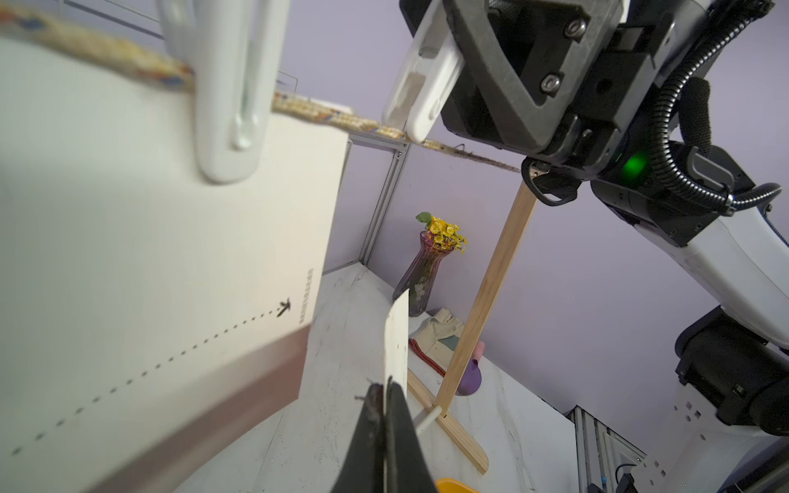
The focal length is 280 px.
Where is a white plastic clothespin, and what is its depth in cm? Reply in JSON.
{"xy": [420, 85], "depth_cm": 11.4}
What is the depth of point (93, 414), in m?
0.064
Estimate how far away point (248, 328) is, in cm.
9.8
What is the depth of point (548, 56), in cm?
12.5
